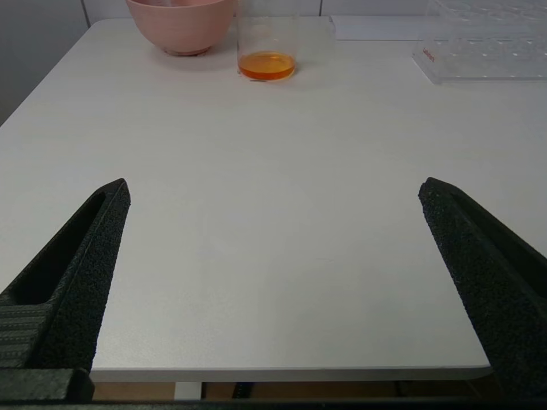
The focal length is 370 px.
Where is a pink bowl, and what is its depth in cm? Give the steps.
Position in the image: (186, 27)
Opposite edges: (137, 26), (228, 26)
Span in the image = 228 - 137 = 91 px
True span ≈ 11.8 cm
Depth = focal length · true span / span in the image = 370 · 11.8 / 91 = 48.0 cm
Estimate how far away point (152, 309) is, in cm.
24.1
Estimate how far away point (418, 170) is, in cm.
33.2
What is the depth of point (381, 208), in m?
0.30
